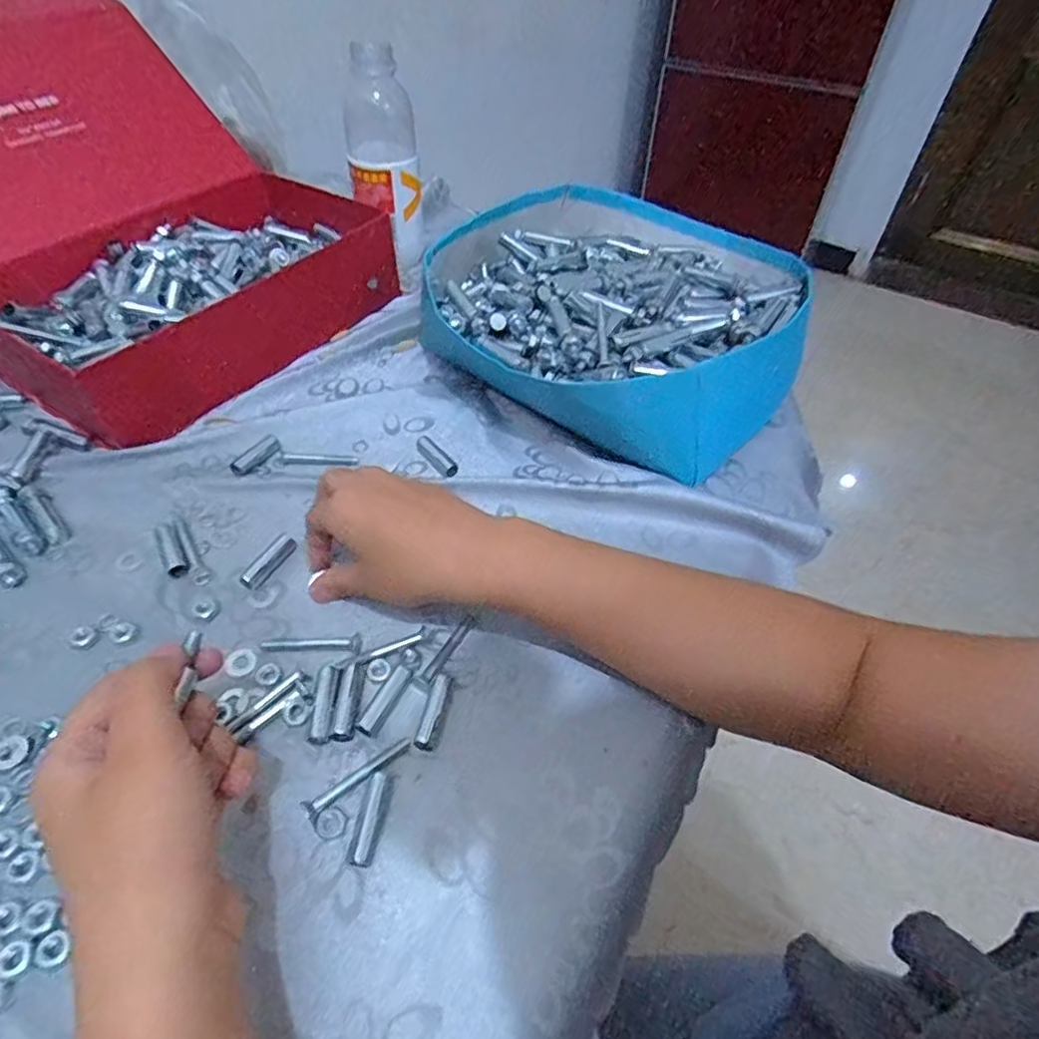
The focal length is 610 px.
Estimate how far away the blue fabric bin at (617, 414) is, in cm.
50.6
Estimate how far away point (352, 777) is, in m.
0.291
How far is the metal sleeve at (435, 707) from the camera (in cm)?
31.8
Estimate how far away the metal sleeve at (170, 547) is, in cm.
38.0
